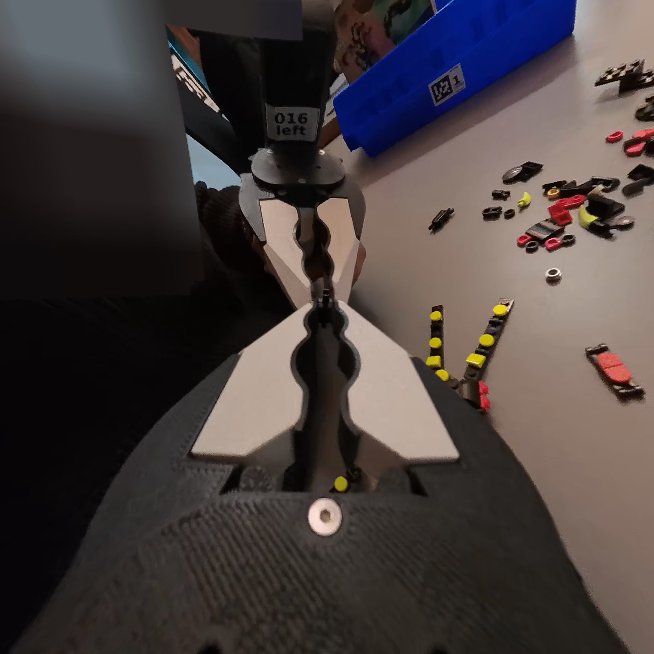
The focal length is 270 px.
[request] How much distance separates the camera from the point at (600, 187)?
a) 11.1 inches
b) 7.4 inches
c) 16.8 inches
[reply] b) 7.4 inches
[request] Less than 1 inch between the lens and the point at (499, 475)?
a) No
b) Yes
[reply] a) No
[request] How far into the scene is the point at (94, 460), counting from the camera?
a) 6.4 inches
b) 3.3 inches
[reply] a) 6.4 inches
